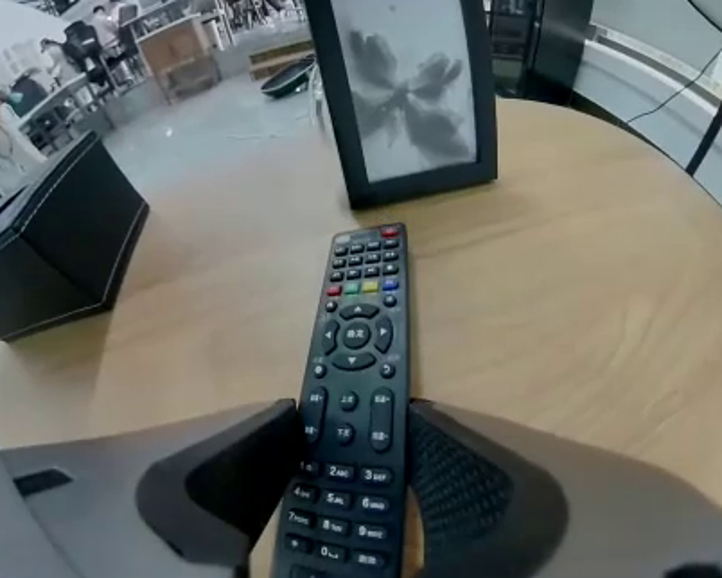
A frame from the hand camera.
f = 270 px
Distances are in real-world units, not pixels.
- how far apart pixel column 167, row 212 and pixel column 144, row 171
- roughly 171.3 cm
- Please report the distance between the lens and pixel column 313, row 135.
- roughly 26.2 cm
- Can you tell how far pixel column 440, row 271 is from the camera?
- roughly 15.4 cm
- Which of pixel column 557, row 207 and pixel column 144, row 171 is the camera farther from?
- pixel column 144, row 171
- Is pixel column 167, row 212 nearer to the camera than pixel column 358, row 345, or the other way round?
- pixel column 358, row 345
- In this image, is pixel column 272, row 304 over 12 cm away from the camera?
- yes
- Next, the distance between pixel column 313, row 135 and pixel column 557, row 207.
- roughly 24.3 cm
